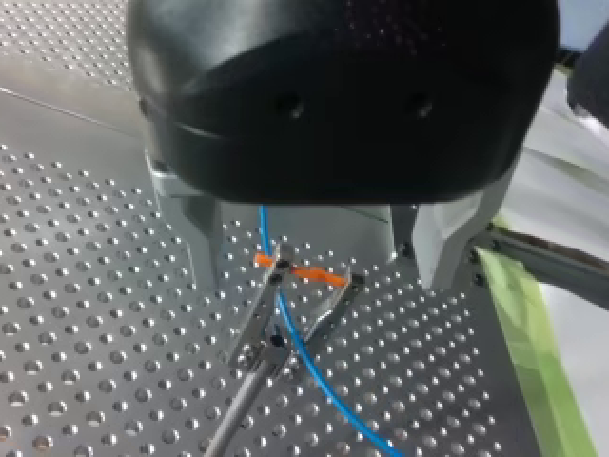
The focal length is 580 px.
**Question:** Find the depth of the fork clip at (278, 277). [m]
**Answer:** 0.195

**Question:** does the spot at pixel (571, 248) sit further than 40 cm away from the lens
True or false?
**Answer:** true

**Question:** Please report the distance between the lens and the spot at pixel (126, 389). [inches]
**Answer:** 12.4

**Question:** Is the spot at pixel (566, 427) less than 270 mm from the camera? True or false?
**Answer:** false

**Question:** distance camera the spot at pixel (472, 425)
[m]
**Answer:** 0.389

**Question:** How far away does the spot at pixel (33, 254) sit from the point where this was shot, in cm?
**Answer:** 35.7

